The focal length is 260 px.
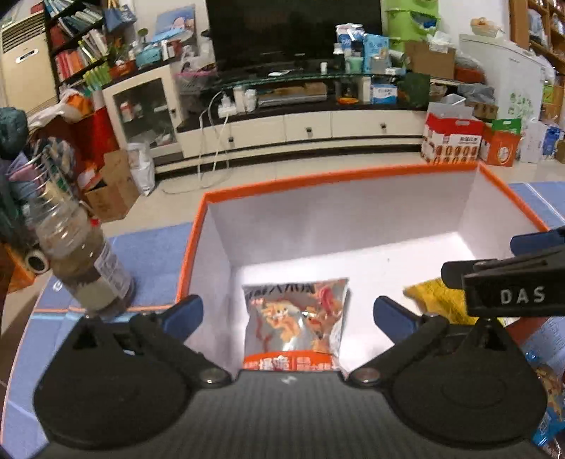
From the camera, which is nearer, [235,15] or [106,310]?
[106,310]

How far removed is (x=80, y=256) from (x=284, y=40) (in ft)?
5.07

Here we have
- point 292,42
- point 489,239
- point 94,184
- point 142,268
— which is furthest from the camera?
point 292,42

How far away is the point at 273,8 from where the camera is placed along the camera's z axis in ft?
3.56

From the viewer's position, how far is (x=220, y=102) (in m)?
1.25

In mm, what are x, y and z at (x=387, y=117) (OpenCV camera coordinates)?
(512, -620, 1236)

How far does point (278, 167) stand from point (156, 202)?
0.67 meters

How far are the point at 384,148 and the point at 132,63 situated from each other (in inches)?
60.82

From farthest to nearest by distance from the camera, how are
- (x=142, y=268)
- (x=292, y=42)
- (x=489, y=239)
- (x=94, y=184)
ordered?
(x=292, y=42), (x=94, y=184), (x=142, y=268), (x=489, y=239)

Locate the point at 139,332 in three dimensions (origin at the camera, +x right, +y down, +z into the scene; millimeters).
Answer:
(-53, 34, 77)

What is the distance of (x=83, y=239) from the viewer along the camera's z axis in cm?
20.4

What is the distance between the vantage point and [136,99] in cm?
121.8

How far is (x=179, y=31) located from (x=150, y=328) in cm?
190.7

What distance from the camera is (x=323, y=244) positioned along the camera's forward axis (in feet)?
0.90

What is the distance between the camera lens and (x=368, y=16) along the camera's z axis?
108.9cm

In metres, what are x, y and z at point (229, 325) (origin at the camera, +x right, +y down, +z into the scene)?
(-0.056, 0.082, 0.225)

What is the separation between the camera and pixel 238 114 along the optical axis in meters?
1.23

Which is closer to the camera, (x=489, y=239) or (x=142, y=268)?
(x=489, y=239)

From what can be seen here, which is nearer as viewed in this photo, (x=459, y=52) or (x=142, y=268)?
(x=142, y=268)

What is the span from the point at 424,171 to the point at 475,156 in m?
1.43

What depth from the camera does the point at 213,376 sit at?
5.6cm

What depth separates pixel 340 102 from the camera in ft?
4.08

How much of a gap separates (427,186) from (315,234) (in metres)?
0.13
